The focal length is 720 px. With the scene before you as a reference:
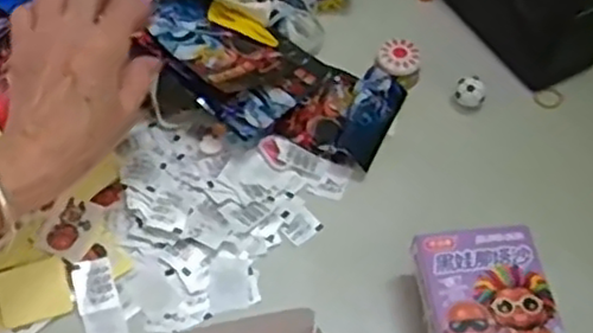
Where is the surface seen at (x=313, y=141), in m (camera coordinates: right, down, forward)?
(0.012, -0.017, 0.501)

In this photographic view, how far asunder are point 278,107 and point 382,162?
0.081 metres

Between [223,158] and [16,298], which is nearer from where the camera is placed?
[16,298]

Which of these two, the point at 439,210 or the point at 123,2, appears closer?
the point at 123,2

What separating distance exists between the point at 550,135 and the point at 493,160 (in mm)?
48

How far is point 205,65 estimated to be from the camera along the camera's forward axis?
0.476 m

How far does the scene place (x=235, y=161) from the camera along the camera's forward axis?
479 mm

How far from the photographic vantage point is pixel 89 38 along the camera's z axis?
39.0 cm

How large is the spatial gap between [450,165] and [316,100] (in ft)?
0.341

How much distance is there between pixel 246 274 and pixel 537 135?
23.6 cm

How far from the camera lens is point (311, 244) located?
1.525ft

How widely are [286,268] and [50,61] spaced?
190 mm

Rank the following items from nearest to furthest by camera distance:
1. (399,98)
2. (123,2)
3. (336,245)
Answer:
1. (123,2)
2. (336,245)
3. (399,98)

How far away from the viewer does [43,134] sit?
37.0 centimetres

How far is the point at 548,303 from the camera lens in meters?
0.397

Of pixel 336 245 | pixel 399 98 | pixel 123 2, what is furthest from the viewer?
pixel 399 98

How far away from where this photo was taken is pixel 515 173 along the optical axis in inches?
20.35

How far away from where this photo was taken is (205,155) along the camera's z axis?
1.572ft

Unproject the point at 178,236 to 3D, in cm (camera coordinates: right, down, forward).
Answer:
(-7.3, 4.3, 44.5)

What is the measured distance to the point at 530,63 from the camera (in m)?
0.541

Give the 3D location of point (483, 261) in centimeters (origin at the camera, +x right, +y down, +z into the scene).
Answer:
(10.3, 5.3, 41.1)

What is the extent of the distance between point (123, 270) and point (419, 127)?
22.8cm
